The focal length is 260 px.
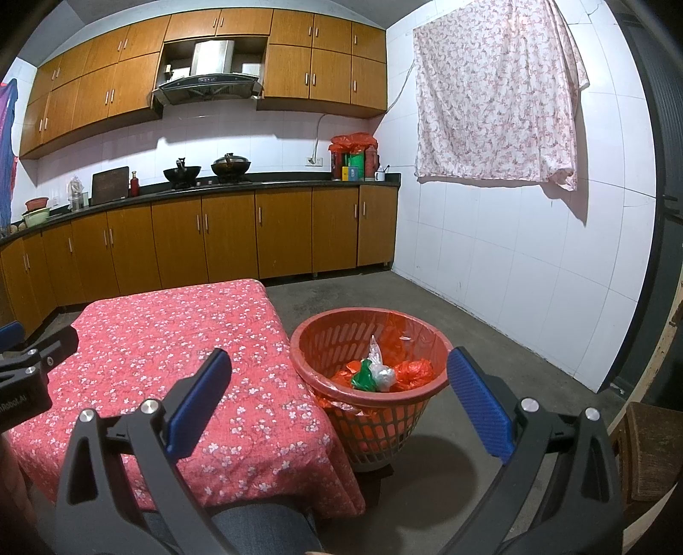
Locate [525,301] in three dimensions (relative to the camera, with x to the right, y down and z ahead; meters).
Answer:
(0.993, 0.122, 1.157)

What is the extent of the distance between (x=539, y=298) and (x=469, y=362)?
1.378 metres

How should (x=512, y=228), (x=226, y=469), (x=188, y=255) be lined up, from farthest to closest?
(x=188, y=255)
(x=512, y=228)
(x=226, y=469)

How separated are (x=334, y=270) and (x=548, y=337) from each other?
170.9cm

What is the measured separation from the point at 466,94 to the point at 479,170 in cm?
51.5

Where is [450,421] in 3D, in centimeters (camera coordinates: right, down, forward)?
(39.8, 51.3, 78.5)

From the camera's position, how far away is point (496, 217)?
126.8cm

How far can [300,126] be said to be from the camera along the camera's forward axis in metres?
2.119

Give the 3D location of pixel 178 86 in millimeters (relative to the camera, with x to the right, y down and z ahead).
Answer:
(-1176, -1400, 1249)

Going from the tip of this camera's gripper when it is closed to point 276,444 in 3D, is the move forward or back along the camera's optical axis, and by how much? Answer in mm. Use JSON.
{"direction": "forward", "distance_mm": 108}

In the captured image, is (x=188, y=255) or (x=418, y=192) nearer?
(x=188, y=255)

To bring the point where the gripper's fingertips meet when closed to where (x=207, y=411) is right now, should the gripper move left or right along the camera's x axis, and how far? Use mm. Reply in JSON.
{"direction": "left", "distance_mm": 50}

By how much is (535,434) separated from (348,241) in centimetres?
205.1

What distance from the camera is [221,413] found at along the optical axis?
0.268 m

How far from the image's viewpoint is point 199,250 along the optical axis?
1.642 metres

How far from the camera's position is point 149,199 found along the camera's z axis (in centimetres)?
137.6

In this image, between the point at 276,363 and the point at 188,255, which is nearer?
the point at 276,363

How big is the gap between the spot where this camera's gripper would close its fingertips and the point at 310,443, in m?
0.187

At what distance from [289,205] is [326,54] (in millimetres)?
1402

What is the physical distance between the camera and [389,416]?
1.105ft

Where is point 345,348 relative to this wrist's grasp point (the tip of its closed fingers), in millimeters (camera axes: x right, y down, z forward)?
(11, 115, 432)

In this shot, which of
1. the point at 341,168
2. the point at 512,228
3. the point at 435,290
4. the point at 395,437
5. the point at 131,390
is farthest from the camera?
the point at 341,168

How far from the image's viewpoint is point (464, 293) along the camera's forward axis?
5.222 feet

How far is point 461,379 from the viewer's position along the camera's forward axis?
0.095 m

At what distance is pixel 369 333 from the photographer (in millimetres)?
564

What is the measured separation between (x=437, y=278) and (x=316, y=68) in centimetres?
195.6
